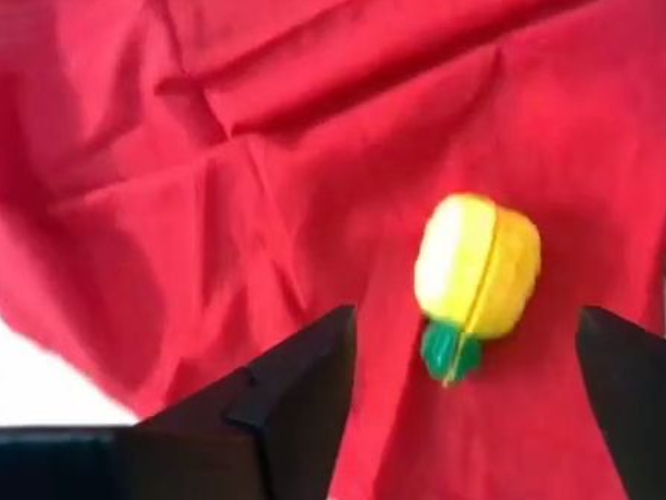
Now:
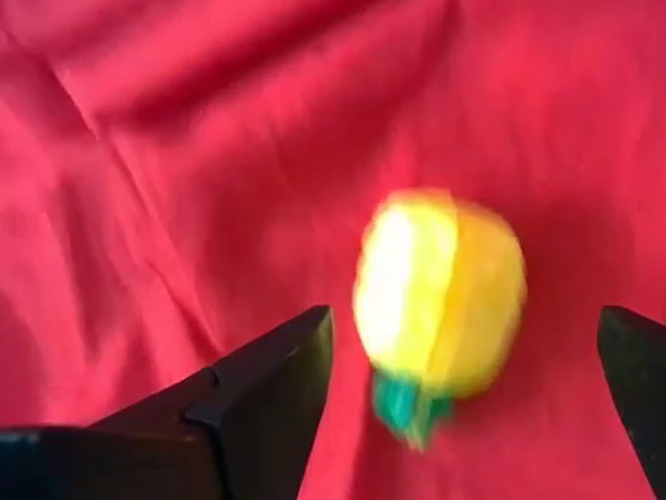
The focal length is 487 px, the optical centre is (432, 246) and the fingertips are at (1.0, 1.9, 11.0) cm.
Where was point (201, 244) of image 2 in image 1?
[300, 223]
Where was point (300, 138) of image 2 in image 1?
[381, 150]
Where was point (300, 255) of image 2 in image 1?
[374, 234]
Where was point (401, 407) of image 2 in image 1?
[442, 352]
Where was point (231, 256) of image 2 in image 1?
[321, 233]
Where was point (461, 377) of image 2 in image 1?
[489, 328]
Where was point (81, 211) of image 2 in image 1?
[214, 195]
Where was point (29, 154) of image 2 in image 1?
[181, 151]
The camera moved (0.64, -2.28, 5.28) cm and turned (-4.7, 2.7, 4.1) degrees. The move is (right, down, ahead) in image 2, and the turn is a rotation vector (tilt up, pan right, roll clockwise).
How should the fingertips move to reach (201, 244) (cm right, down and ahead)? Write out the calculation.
Same point in image 1: (300, 223)
Lens distortion: small
Corrected for the turn = (300, 223) rotated by (4.7, -2.7, -4.1) degrees = (271, 193)
Shift in x = 271 − 201 = 70 px
Pixels from centre = 271 − 432 = -161 px
Depth = (focal length × move right − pixels from centre × move ahead) ÷ shift = (487 × 0.64 − (-161) × 5.28) ÷ 70 = (311.68 − (-850.08)) ÷ 70 = 1161.76 ÷ 70 = 16.6 cm
Right of the camera = (x − centre x) × depth ÷ focal length = (201 − 432) × 16.6 ÷ 487 = -7.9 cm
Down from the camera = (y − centre y) × depth ÷ focal length = (244 − 246) × 16.6 ÷ 487 = -0.1 cm
Offset = (right, down, depth) − fingertips = (-7.9, -0.1, 16.6) − (1.0, 1.9, 11.0) = (-8.9, -2.0, 5.6) cm
Between the fingers? no
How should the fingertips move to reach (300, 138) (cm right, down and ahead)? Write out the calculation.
Same point in image 1: (381, 150)
Lens distortion: small
Corrected for the turn = (381, 150) rotated by (4.7, -2.7, -4.1) degrees = (348, 112)
Shift in x = 348 − 300 = 48 px
Pixels from centre = 348 − 432 = -84 px
Depth = (focal length × move right − pixels from centre × move ahead) ÷ shift = (487 × 0.64 − (-84) × 5.28) ÷ 48 = (311.68 − (-443.52)) ÷ 48 = 755.2 ÷ 48 = 15.7 cm
Right of the camera = (x − centre x) × depth ÷ focal length = (300 − 432) × 15.7 ÷ 487 = -4.3 cm
Down from the camera = (y − centre y) × depth ÷ focal length = (138 − 246) × 15.7 ÷ 487 = -3.5 cm
Offset = (right, down, depth) − fingertips = (-4.3, -3.5, 15.7) − (1.0, 1.9, 11.0) = (-5.3, -5.4, 4.7) cm
Between the fingers? no
